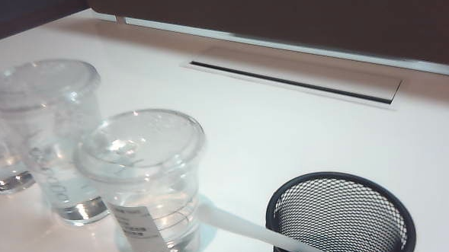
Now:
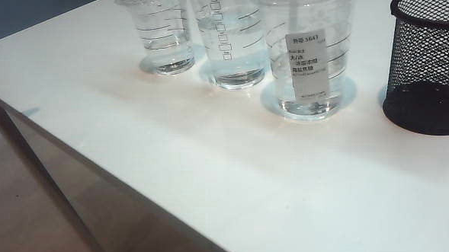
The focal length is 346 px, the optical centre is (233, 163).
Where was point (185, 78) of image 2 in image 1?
[24, 200]
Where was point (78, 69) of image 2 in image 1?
out of view
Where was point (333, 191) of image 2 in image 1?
out of view
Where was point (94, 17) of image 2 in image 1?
out of view
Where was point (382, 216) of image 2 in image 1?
out of view
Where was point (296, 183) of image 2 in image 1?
out of view
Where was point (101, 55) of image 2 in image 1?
out of view
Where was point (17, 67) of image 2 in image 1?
out of view
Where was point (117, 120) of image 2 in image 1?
out of view
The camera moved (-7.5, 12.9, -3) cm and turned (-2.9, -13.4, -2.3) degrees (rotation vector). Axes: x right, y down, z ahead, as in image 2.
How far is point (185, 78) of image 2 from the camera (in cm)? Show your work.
In image 1: (24, 200)
Lens distortion: small
Corrected for the turn = (24, 200) rotated by (2.9, 13.4, 2.3) degrees = (122, 173)
Disparity in y = 173 - 78 = 95 px
Pixels from centre = 173 - 163 = 10 px
Depth = (focal length * move down - pixels from centre * move ahead) / disparity = (346 * 12.9 - 10 * (-3)) / 95 = (4463.4 - (-30)) / 95 = 4493.4 / 95 = 47.3 cm
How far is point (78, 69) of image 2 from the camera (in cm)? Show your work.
In image 1: out of view, so can't triangulate
Estimated depth ~ 55.0 cm
